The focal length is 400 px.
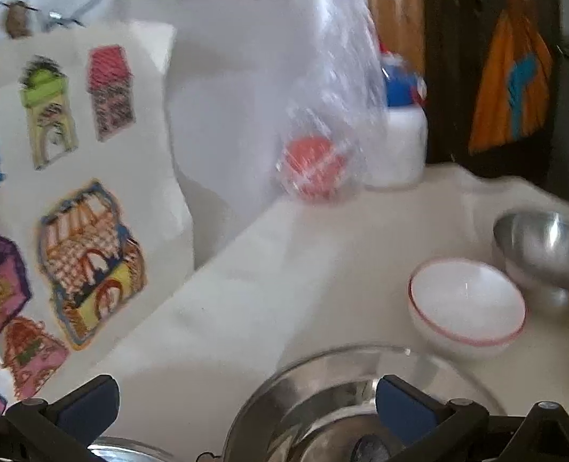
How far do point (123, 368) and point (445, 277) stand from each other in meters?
0.253

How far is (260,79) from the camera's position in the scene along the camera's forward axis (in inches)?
16.30

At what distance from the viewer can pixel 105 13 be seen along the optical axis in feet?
0.740

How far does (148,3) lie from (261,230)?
9.79 inches

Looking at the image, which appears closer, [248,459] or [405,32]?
[248,459]

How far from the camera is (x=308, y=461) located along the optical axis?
0.198 m

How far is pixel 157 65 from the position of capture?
27.3cm

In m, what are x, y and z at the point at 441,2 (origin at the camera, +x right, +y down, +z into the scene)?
(0.292, -0.424, 0.606)

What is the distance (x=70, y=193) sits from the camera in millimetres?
235

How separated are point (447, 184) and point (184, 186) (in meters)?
0.338

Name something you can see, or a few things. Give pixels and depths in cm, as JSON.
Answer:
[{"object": "shallow steel plate", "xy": [328, 395], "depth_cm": 22.6}]

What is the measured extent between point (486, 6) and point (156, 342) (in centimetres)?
90.6

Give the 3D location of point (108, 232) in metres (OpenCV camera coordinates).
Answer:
(-0.126, -0.001, 0.268)

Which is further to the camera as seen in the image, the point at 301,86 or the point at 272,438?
the point at 301,86

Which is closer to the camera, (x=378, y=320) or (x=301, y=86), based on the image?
(x=378, y=320)

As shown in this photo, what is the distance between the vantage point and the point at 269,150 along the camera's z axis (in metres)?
0.454

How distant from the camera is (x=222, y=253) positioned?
38.3 cm

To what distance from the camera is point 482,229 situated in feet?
1.317
